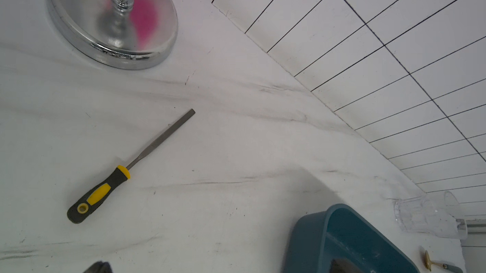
The TCP reaches the chrome stand at x=113, y=7 after a tool-frame translation of 11.5 centimetres to the left, 9.5 centimetres up and 24.4 centimetres forward.
The fingertips would come level with the yellow-handled file at x=123, y=173 after a forward move of 12.6 centimetres.
The side offset from the fingertips to the yellow-handled file at x=123, y=173 works out to 8.7 centimetres to the left.
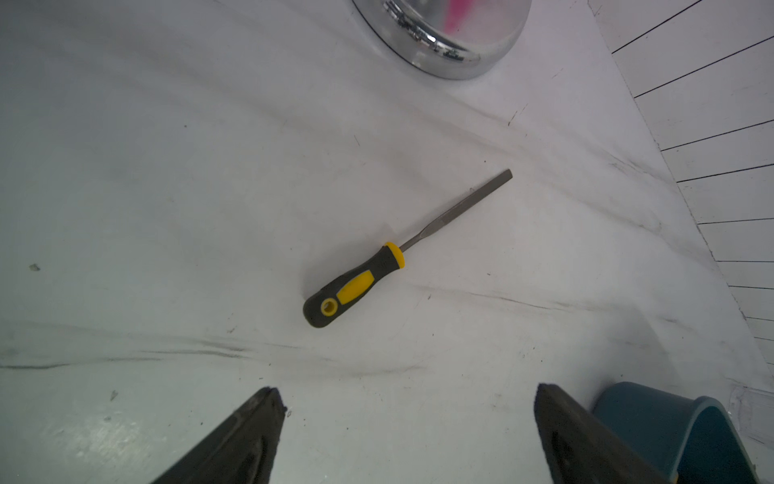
The TCP reaches the file at x=392, y=257 after a tool-frame translation of 0.3 centimetres to the left, 1.0 centimetres up and 7.5 centimetres forward.
The fingertips would come level with the seemingly rubbery handle at x=355, y=285 after a forward move of 5.8 centimetres.
The side offset from the fingertips to the seemingly rubbery handle at x=355, y=285 works out to 2.2 centimetres to the left.
